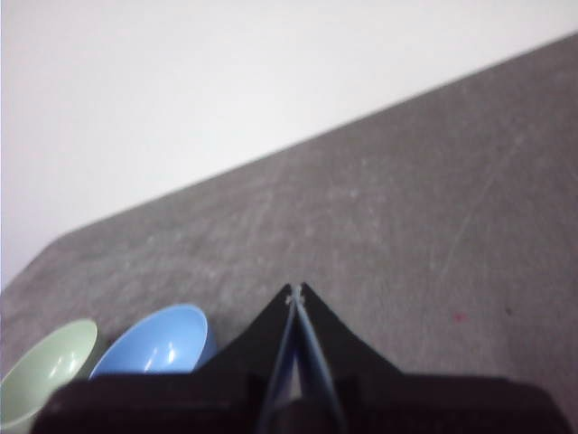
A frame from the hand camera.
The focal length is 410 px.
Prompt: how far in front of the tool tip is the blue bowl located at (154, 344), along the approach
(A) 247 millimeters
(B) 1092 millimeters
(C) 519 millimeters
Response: (A)

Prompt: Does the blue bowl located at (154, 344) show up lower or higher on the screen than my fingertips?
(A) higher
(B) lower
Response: (B)

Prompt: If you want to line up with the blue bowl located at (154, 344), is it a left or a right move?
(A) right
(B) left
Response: (B)

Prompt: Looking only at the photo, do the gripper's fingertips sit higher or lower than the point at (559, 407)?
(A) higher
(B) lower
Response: (A)

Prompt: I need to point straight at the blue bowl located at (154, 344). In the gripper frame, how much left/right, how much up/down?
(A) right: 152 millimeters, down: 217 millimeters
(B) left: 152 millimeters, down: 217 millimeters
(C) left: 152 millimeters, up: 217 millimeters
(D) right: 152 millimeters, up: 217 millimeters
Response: (B)

